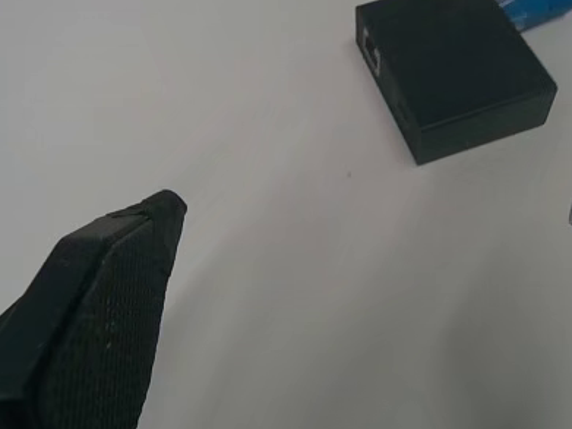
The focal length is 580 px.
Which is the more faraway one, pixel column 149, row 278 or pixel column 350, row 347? pixel column 350, row 347
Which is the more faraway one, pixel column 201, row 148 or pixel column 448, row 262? pixel column 201, row 148
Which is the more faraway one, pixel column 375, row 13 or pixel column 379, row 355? pixel column 375, row 13
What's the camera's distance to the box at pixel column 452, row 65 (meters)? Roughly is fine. 0.17 m
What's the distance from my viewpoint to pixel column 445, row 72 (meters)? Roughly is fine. 0.16 m
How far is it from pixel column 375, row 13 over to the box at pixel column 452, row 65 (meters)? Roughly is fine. 0.03 m
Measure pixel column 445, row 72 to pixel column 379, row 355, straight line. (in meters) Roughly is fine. 0.08 m
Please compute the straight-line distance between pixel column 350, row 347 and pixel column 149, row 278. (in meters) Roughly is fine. 0.07 m
